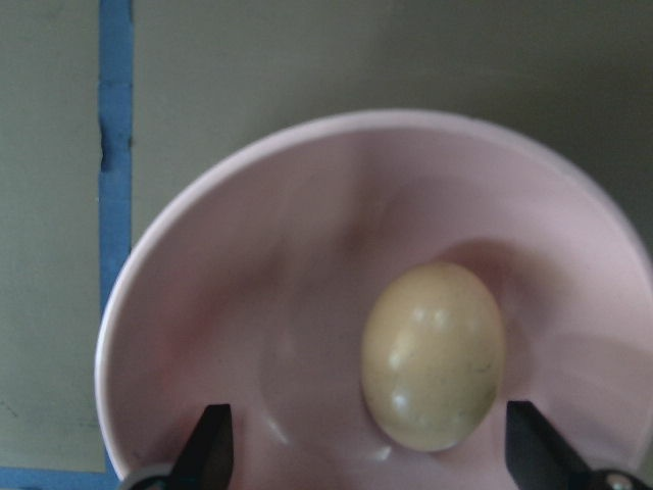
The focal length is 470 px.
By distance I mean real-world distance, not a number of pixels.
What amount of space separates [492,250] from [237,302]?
8.0 centimetres

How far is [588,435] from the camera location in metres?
0.131

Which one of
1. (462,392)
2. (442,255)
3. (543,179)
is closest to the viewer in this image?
(543,179)

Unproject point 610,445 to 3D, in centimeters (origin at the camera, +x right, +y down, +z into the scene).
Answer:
(7.4, 5.3, 12.5)

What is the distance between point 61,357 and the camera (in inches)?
6.57

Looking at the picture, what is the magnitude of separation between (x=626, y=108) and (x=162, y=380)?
16.3 centimetres

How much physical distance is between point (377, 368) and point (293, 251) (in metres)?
0.044

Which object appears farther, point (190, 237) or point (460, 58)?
point (460, 58)

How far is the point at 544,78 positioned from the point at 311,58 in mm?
72

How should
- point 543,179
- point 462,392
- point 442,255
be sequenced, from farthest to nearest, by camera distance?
point 442,255 → point 462,392 → point 543,179

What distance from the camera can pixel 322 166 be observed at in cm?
11.9

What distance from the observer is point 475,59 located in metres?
0.144

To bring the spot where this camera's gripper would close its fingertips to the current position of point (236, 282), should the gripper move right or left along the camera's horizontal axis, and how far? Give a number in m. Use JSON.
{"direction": "left", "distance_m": 0.041}

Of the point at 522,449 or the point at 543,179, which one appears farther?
the point at 522,449

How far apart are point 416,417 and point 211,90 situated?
11.3cm

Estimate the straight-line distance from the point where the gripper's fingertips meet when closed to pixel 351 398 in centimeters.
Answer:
1.0

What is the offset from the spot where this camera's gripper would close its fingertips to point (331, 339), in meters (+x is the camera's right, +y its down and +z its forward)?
(-0.012, -0.025, 0.003)

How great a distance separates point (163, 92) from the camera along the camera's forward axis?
14.3cm

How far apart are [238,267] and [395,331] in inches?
1.97

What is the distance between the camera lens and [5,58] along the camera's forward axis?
139 mm

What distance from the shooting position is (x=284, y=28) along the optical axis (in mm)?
139

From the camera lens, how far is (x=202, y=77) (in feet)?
0.465

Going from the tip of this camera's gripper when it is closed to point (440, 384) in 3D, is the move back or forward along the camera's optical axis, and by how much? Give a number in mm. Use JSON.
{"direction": "back", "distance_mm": 30}

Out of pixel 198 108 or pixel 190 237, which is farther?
pixel 198 108

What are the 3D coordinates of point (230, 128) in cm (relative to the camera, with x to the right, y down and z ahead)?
(-3.1, -3.6, 14.6)

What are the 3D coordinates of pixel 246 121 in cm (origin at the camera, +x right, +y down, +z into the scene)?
(-2.6, -3.8, 14.5)

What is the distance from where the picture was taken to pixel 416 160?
4.68 inches
